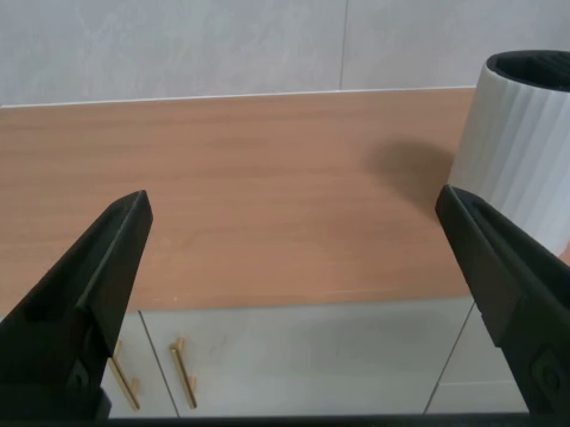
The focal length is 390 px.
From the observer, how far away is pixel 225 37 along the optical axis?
81.6cm

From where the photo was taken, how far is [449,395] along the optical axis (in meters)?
0.655

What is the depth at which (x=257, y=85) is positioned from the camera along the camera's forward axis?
89.1cm

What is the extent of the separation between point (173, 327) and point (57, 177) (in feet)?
1.163

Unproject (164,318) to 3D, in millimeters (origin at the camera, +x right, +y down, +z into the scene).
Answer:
(-139, 120, 432)

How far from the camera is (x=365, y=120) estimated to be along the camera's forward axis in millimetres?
792

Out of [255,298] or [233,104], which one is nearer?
[255,298]

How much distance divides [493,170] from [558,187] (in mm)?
63

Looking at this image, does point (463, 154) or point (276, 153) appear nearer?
point (463, 154)

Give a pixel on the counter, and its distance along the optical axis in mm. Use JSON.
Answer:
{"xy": [245, 178], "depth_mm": 612}

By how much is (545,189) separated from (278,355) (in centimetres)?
36.8

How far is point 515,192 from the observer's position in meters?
0.421

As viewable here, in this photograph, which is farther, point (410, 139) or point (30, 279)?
point (410, 139)

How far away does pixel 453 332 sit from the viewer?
51.5 cm

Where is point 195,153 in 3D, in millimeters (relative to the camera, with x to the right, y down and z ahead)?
(-160, -106, 676)

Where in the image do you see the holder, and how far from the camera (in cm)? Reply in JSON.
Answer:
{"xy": [548, 142], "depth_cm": 38.5}

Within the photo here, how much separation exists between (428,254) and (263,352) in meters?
0.246

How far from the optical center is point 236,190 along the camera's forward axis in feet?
1.918

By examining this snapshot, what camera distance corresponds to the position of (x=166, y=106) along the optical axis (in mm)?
854
